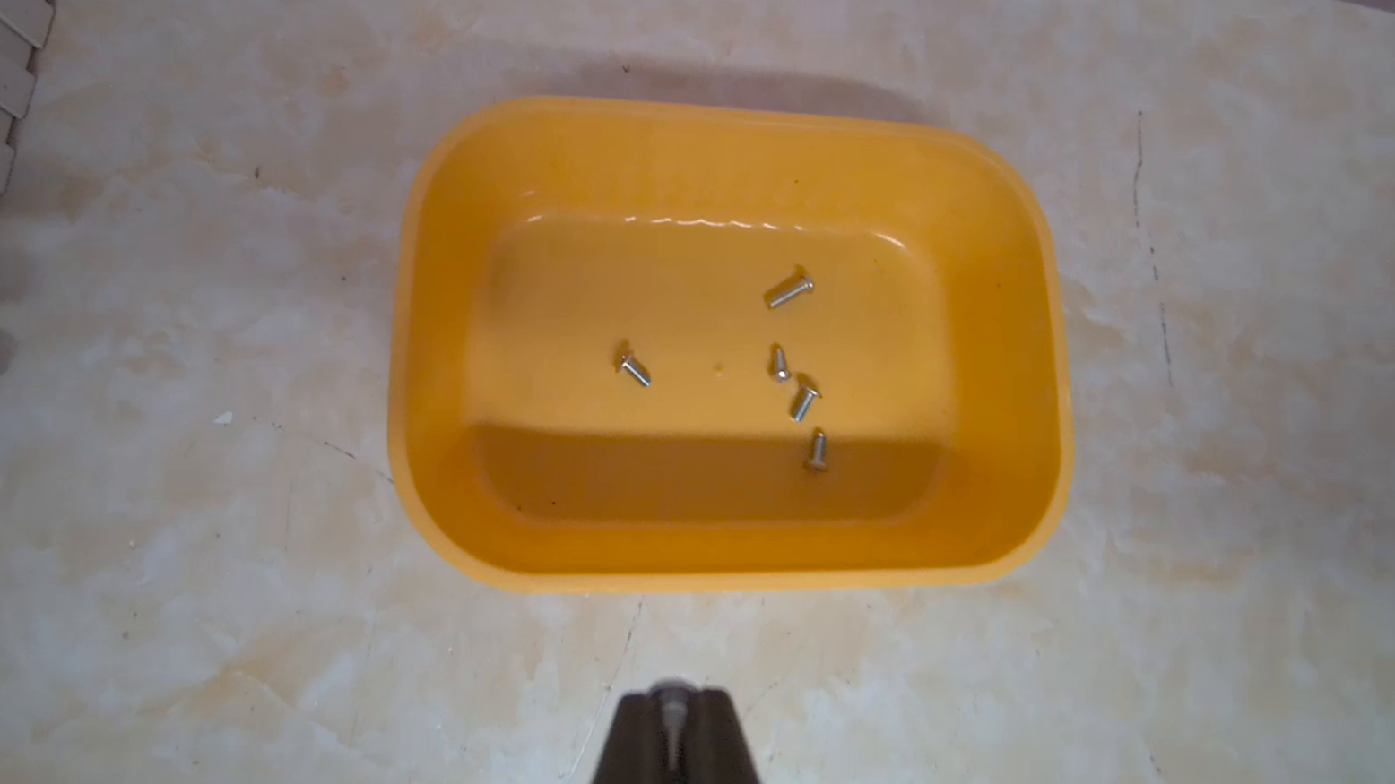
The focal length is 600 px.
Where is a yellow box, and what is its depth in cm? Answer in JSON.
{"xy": [607, 224], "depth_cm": 27.9}
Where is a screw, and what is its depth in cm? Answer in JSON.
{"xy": [798, 284], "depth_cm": 28.4}
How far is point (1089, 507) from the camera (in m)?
0.295
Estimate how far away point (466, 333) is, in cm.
25.9
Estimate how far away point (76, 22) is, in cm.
26.7
